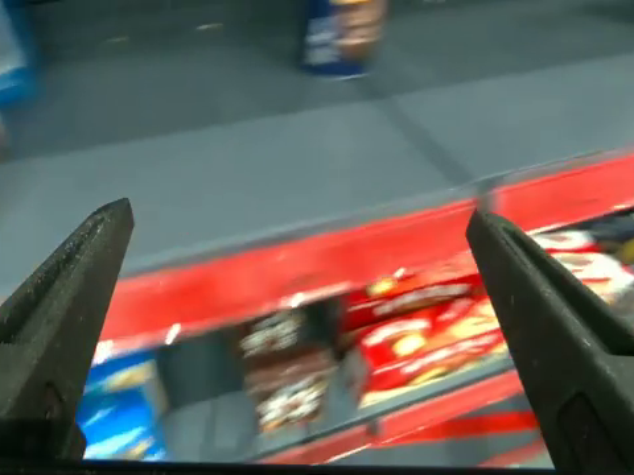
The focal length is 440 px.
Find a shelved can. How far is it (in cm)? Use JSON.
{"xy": [342, 28], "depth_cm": 34.7}
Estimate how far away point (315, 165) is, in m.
0.286
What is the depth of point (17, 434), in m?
0.068
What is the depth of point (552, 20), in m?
0.443
